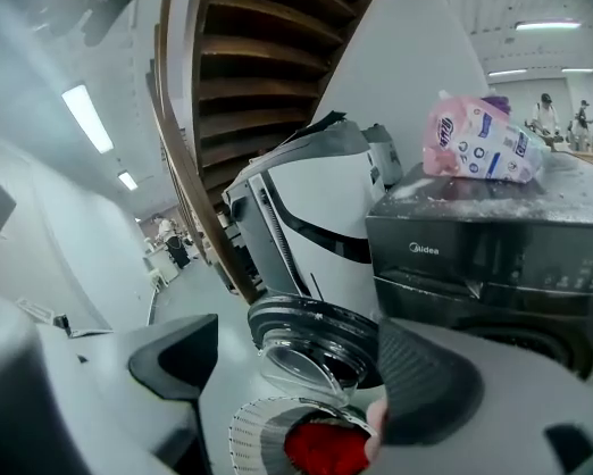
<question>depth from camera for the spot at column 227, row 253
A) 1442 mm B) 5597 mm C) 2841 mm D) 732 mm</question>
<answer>A</answer>
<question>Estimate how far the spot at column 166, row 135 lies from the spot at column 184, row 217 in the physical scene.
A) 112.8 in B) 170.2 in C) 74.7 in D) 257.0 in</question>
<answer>C</answer>
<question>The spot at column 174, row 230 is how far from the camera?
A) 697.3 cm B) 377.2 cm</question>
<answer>B</answer>
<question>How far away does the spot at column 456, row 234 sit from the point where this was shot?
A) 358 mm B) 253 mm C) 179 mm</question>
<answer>C</answer>
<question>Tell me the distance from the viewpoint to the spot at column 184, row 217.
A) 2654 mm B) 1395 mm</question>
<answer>A</answer>
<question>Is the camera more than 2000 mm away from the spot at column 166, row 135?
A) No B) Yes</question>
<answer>A</answer>
